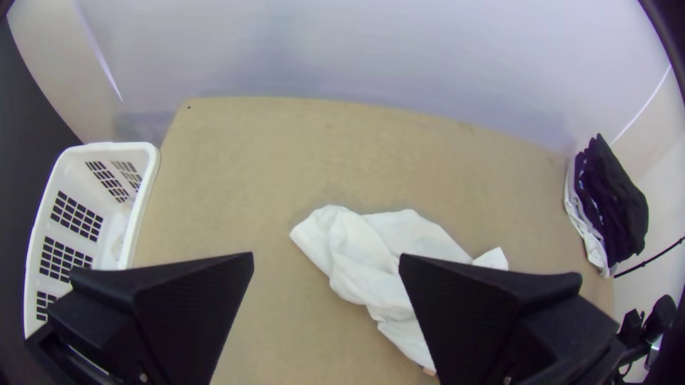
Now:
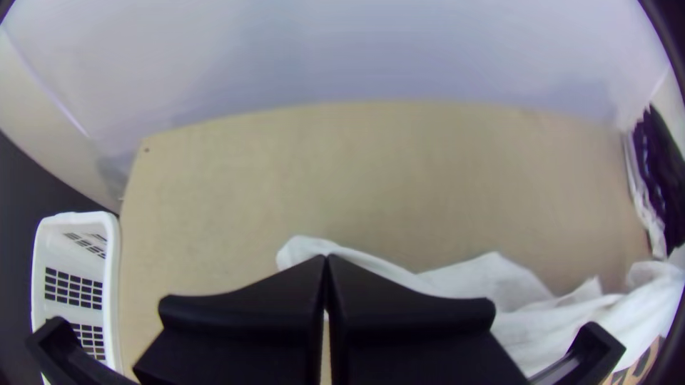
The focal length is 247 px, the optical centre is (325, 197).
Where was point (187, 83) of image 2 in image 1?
[222, 68]
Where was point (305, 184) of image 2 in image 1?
[298, 142]
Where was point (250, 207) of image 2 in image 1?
[263, 150]
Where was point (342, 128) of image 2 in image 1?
[326, 116]
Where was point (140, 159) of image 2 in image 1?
[182, 112]
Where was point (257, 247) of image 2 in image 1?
[264, 172]
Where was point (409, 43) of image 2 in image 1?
[385, 69]
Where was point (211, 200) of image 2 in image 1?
[237, 144]
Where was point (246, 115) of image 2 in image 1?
[267, 98]
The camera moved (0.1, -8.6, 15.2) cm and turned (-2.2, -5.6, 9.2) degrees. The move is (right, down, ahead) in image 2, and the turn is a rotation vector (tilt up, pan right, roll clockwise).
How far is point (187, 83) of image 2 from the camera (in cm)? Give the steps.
Same point in image 1: (222, 68)
Lens distortion: too large to triangulate
Depth ≈ 35.7 cm
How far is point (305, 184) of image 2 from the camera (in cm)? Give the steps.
Same point in image 1: (298, 142)
Lens distortion: small
Without the rotation = (298, 142) rotated by (2.2, 5.6, -9.2) degrees = (313, 136)
Disparity in y = 136 - 184 = -48 px
Pixels from centre = 136 - 197 = -61 px
Depth = (focal length × move down - pixels from centre × move ahead) / disparity = (247 × (-8.6) - (-61) × 15.2) / (-48) = (-2124.2 - (-927.2)) / (-48) = -1197 / (-48) = 24.9 cm
